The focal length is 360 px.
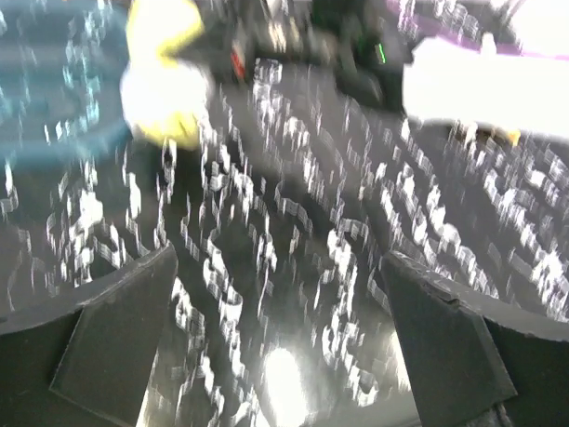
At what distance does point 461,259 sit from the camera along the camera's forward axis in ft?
1.647

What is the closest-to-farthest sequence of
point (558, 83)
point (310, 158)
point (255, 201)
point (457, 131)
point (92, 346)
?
point (92, 346), point (558, 83), point (255, 201), point (310, 158), point (457, 131)

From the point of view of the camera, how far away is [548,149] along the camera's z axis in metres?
0.627

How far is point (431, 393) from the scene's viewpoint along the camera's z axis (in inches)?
4.06

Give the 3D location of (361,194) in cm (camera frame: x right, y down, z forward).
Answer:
(10.9, -2.7, 51.7)

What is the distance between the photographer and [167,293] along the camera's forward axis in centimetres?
14.0

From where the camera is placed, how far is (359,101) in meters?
0.368

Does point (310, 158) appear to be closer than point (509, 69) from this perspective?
No

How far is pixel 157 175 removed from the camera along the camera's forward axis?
18.64 inches

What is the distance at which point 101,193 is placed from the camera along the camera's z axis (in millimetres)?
450

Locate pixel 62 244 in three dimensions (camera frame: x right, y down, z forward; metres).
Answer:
(-0.257, 0.035, 0.415)

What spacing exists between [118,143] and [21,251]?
0.174 metres

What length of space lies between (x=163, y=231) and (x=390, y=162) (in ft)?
1.124

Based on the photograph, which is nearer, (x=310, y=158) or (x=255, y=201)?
(x=255, y=201)

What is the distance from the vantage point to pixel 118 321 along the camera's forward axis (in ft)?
0.322

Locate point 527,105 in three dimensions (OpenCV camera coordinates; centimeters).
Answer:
(19.6, -8.7, 28.9)

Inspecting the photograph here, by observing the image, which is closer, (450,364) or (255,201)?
(450,364)

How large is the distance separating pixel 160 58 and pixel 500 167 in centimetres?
53.5

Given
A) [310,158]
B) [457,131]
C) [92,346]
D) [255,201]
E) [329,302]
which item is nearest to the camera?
[92,346]

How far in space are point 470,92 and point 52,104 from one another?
1.684 ft

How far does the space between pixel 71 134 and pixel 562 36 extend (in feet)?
3.126

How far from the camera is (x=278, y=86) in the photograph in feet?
1.891

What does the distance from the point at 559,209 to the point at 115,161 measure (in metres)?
0.670
